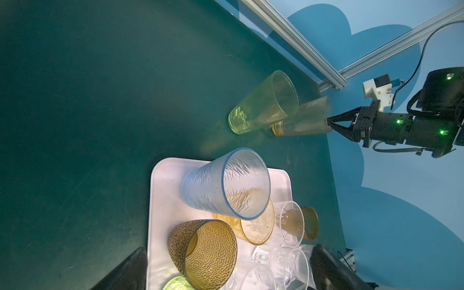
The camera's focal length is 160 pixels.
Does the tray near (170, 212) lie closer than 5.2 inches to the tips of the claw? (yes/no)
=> no
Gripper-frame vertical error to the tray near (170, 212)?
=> 4.1 inches down
